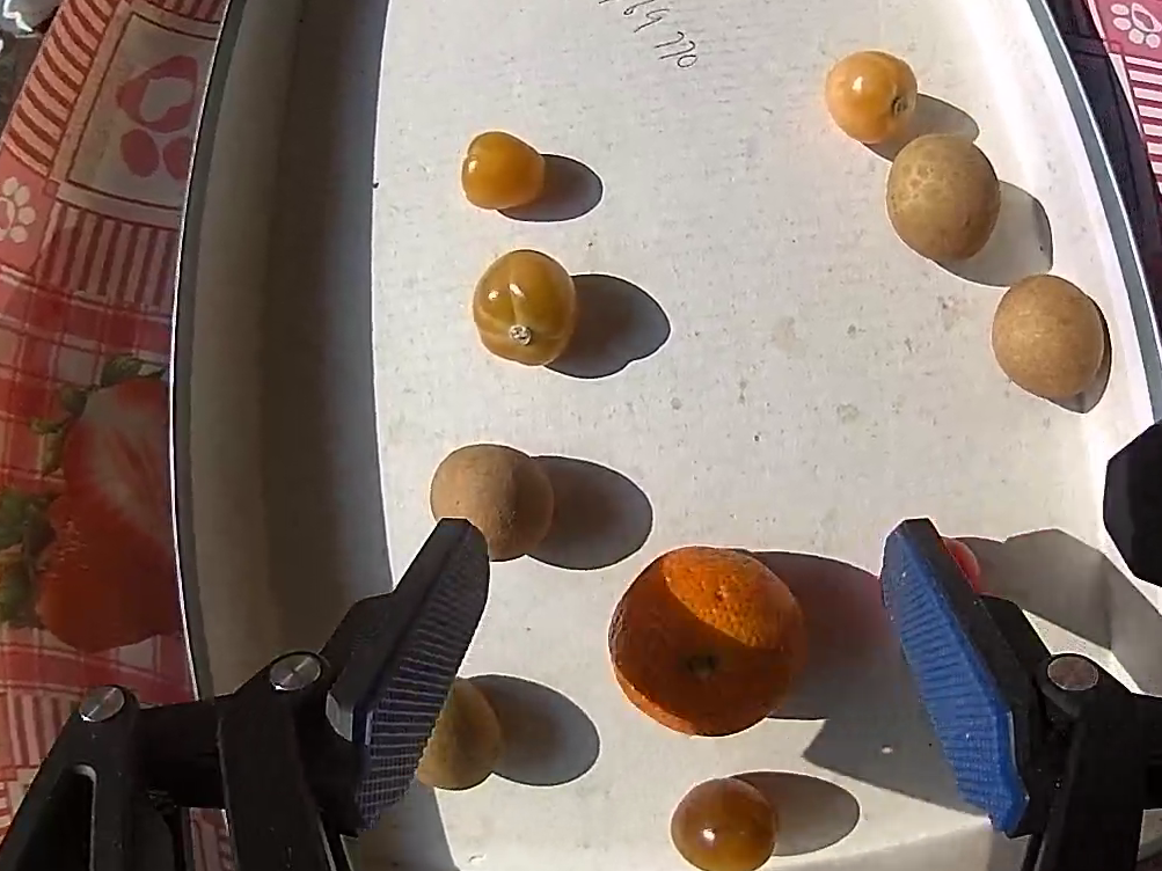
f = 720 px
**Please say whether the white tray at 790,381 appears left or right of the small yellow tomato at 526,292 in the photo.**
right

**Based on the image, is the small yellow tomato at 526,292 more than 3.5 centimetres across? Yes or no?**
no

